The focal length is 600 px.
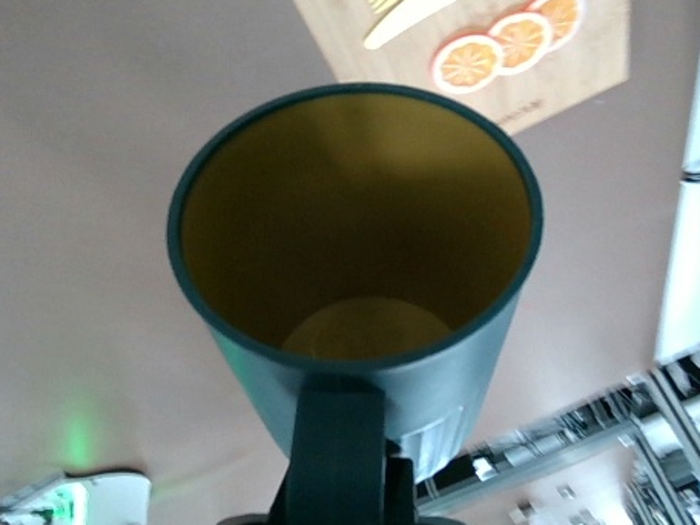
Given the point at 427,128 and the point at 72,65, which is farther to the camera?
the point at 72,65

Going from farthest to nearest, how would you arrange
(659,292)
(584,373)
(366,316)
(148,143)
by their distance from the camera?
(584,373) → (659,292) → (148,143) → (366,316)

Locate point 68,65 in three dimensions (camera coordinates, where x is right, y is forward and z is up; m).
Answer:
(-0.190, 0.419, 0.133)

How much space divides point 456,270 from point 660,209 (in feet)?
2.437

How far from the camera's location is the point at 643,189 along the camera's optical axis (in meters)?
0.741

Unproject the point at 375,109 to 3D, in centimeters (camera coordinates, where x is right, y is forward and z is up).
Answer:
(0.6, 14.3, 3.6)

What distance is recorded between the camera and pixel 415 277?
18.4cm

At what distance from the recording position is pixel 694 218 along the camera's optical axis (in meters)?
0.842

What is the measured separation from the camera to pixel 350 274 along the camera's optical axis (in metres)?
0.187

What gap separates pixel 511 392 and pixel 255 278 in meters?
1.145

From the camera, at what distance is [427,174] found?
15.1 centimetres

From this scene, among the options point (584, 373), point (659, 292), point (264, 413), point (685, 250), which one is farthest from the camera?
point (584, 373)

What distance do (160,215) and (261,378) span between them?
465mm

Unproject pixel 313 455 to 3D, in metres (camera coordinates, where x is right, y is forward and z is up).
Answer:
(-0.006, 0.105, -0.034)

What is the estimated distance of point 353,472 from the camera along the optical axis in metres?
0.103

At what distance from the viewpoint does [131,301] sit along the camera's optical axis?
2.097ft

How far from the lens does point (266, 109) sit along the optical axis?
139mm

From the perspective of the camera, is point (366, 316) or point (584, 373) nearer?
point (366, 316)

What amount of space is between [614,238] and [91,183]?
0.665 metres

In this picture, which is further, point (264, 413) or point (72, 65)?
point (72, 65)

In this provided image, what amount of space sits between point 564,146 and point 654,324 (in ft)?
2.278

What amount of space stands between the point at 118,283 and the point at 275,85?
271mm

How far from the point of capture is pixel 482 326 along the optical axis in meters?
0.110
